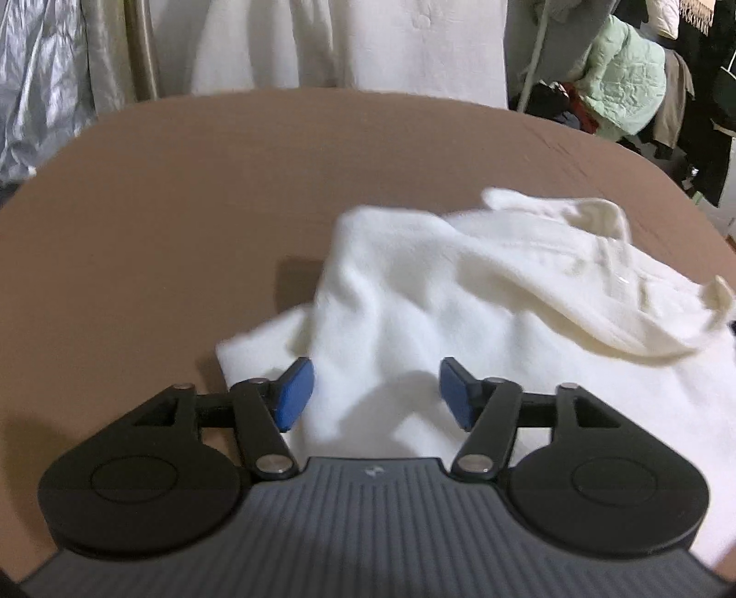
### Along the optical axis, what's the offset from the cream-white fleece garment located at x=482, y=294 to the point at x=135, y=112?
About 301 mm.

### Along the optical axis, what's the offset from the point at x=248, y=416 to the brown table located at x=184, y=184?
About 242 mm.

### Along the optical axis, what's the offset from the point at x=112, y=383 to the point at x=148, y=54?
About 550 mm.

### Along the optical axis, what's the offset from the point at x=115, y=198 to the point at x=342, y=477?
About -240 mm.

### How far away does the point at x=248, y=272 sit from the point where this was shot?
It's 254 mm away.

